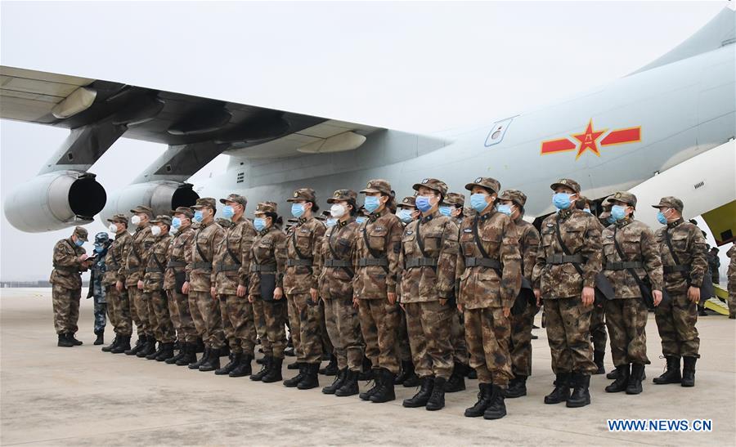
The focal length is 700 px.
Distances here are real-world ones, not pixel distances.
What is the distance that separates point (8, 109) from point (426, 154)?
25.9ft

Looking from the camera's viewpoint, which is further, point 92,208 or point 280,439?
point 92,208

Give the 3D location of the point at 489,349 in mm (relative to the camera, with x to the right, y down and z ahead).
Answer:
(943, 978, 5434)

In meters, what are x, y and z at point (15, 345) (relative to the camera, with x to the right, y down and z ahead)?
(-5.21, 1.80, 10.37)

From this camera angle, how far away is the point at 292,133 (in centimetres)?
1409

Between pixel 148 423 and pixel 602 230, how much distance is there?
4148 mm

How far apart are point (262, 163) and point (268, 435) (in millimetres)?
11961

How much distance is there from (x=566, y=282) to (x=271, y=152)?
34.0ft

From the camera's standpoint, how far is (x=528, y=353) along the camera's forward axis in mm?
6348

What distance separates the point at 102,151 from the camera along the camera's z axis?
13.6 meters

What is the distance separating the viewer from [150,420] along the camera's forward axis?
512 cm

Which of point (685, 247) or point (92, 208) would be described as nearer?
point (685, 247)

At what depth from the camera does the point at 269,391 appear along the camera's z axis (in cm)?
660

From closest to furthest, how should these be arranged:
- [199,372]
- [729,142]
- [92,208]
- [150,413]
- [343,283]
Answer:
1. [150,413]
2. [343,283]
3. [199,372]
4. [729,142]
5. [92,208]

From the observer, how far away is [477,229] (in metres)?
5.61

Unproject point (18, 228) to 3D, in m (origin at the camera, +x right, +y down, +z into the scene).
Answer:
(-6.90, 0.10, 13.80)

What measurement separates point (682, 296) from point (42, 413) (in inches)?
228

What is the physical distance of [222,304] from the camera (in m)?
7.78

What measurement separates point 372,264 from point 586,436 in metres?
2.35

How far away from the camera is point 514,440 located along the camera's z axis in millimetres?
4484

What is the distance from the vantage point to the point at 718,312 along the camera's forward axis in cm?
1395

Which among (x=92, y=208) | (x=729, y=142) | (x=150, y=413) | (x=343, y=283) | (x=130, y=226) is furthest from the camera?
(x=130, y=226)

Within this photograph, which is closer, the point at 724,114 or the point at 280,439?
the point at 280,439
